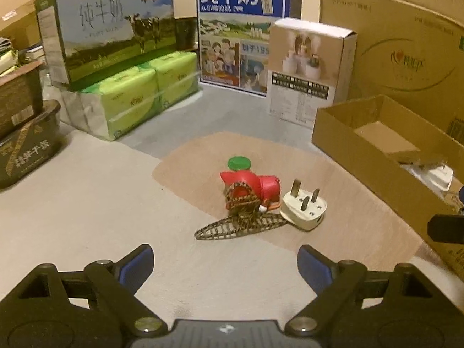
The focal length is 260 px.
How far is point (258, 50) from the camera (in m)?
0.517
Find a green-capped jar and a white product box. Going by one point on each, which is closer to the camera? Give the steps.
Green-capped jar: pixel (239, 164), depth: about 33.7 cm
White product box: pixel (308, 72), depth: about 40.9 cm
Compare the depths: 33.7 < 40.9
Closer: green-capped jar
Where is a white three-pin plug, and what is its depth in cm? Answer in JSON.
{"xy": [303, 208], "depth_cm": 28.8}
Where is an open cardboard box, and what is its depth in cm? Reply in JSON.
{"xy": [411, 193], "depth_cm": 27.5}
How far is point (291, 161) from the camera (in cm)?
39.4
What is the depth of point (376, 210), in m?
0.315
